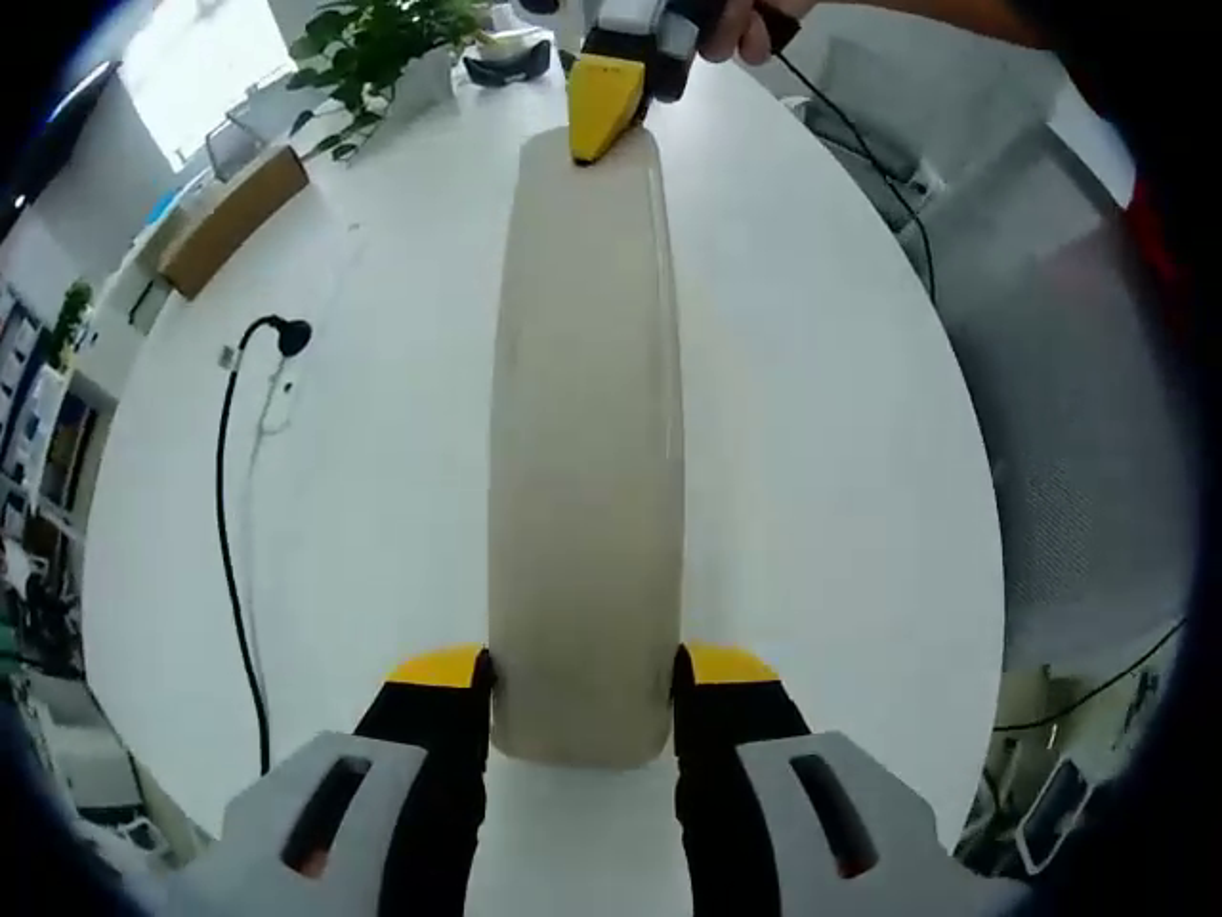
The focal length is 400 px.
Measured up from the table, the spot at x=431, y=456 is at 0 millimetres.
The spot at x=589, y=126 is 155 millimetres above the table.
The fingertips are 81 millimetres off the table.
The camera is 215 millimetres above the table.
